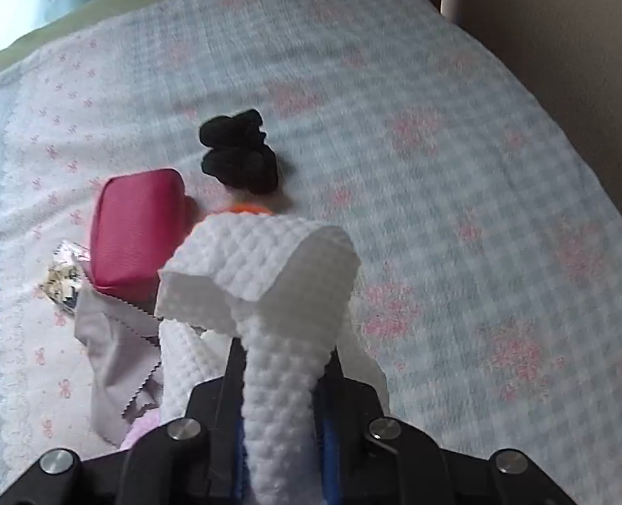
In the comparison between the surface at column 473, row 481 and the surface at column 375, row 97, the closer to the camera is the surface at column 473, row 481.
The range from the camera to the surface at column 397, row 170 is 30.8 cm.
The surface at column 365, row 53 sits 36.5 cm from the camera.
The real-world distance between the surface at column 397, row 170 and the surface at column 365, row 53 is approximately 14.1 cm.
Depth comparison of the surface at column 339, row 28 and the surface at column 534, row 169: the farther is the surface at column 339, row 28.
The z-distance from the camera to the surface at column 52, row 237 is 32.2 cm.
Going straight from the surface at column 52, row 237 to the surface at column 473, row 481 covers 37.0 cm.
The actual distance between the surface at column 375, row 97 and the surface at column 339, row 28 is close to 11.1 cm.
